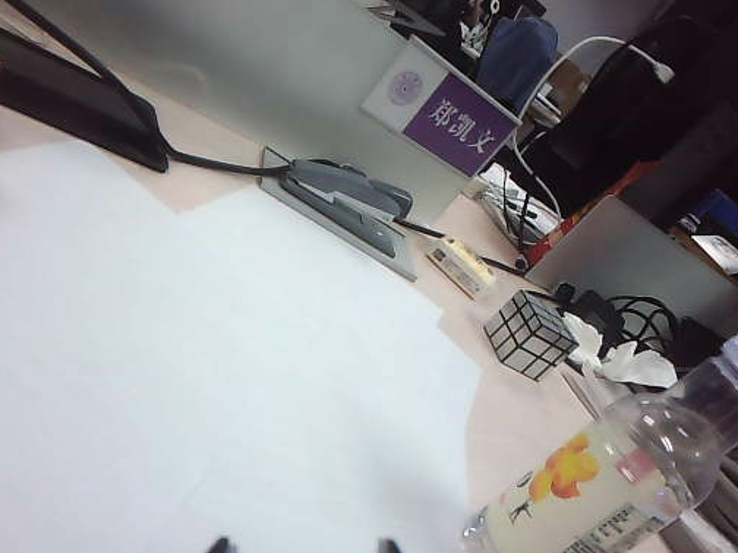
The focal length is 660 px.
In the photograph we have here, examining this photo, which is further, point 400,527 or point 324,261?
point 324,261

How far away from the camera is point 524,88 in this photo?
340.0 centimetres

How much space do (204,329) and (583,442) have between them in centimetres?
21.9

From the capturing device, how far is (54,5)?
0.538 meters

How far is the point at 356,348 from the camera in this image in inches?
19.02

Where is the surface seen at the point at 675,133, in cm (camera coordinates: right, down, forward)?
(47.8, -22.3, 104.2)

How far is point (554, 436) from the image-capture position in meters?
0.597

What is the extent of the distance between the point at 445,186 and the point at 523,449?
0.346 metres

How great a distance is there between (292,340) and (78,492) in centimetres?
19.3

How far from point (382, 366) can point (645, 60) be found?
29.99 inches

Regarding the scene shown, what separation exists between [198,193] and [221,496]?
267 mm

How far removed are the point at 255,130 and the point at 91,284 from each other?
0.346 m

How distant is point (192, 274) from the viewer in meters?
0.420

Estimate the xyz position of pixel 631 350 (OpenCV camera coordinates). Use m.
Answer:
(0.328, 0.092, 0.829)

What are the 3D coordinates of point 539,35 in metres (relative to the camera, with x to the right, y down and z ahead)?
(0.851, -1.201, 3.338)

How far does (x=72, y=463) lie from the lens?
267 mm

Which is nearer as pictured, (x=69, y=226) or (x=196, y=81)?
(x=69, y=226)

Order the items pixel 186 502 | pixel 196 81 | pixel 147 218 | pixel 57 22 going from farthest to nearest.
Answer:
pixel 196 81, pixel 57 22, pixel 147 218, pixel 186 502

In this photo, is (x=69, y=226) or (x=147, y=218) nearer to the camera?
(x=69, y=226)

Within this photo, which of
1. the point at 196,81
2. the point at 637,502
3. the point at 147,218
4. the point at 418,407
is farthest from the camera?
the point at 196,81

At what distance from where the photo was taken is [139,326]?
352 millimetres

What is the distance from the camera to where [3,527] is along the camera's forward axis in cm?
23.1

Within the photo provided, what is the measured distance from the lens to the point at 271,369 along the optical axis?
398mm
